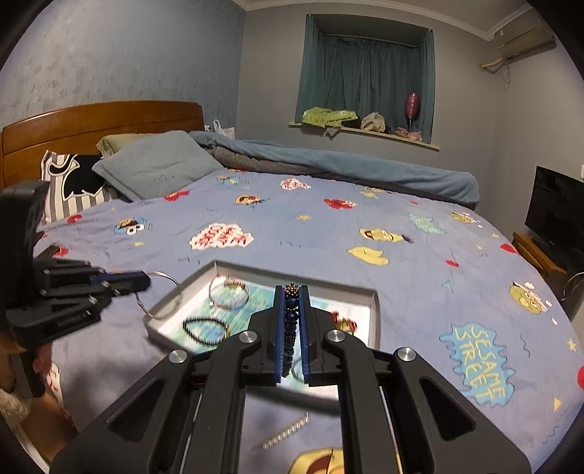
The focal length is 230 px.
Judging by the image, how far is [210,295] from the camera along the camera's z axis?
1.170ft

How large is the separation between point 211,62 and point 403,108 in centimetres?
227.2

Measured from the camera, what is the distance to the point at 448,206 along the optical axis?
91.1cm

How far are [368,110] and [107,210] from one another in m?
2.793

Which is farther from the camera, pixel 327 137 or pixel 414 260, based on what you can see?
pixel 327 137

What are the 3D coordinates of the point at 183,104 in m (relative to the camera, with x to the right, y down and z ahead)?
(-0.855, -1.096, 1.431)

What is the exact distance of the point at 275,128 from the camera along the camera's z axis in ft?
7.484

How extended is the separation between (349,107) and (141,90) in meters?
2.332

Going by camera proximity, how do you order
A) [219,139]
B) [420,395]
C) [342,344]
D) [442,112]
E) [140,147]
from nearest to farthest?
[420,395] → [342,344] → [140,147] → [219,139] → [442,112]

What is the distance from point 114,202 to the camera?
0.700 metres

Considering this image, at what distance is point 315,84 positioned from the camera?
211.1cm

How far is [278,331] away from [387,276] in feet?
1.272

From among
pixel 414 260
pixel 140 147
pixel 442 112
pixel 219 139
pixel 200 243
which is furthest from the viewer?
pixel 442 112

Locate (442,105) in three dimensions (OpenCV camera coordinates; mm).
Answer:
(1578, -1378, 1586)

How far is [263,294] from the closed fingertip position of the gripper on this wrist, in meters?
0.249

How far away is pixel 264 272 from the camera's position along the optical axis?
1.237ft

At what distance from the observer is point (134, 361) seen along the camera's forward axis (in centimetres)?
21.6

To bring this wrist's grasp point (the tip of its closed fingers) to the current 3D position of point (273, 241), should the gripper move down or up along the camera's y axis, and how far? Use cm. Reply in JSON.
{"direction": "up", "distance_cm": 3.3}

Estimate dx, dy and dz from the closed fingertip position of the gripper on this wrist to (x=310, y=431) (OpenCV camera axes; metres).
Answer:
(0.020, 0.154, 0.032)

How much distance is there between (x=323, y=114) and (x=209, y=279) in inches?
87.96

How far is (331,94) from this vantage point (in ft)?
7.794

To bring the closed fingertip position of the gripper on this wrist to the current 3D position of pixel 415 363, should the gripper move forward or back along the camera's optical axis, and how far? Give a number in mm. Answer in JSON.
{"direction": "back", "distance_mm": 72}

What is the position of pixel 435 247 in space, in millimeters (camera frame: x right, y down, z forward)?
(410, 22, 532)

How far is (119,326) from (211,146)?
1357 millimetres

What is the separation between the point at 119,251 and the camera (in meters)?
0.452

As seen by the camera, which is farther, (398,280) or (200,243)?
(200,243)

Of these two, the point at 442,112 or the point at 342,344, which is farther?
the point at 442,112
